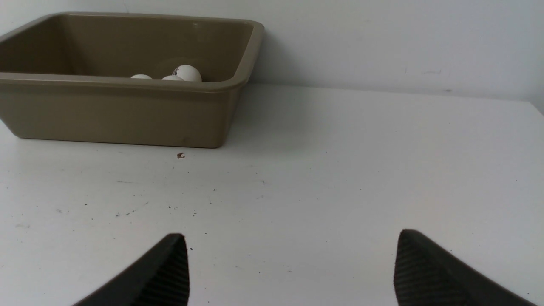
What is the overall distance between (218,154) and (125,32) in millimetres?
257

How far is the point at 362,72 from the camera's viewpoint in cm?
57.6

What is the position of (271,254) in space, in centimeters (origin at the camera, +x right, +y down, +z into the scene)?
(-0.7, 7.8, 31.8)

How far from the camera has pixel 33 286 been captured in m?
0.284

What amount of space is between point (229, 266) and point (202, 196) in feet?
0.296

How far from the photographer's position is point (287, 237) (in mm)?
334

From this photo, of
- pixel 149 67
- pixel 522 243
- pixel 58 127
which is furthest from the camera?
pixel 149 67

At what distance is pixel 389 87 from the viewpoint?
1.920 feet

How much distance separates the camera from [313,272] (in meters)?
0.305

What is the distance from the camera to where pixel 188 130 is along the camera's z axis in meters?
0.417

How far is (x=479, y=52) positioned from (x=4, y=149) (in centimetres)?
60.8

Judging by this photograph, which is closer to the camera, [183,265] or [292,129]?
[183,265]

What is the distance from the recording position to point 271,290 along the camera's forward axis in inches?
11.41

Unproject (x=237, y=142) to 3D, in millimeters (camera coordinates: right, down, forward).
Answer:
(-51, -21, 454)

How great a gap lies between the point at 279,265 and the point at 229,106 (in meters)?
0.177

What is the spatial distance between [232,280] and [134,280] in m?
0.219

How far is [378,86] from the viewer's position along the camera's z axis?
58.6cm

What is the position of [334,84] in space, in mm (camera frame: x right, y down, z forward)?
(84, -116, 592)

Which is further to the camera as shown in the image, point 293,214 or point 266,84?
point 266,84

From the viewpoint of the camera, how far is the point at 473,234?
1.135 feet

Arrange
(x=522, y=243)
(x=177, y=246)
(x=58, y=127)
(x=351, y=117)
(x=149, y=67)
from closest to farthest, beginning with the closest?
(x=177, y=246) → (x=522, y=243) → (x=58, y=127) → (x=351, y=117) → (x=149, y=67)

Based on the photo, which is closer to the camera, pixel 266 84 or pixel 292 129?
pixel 292 129

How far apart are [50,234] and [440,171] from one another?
38.3 cm
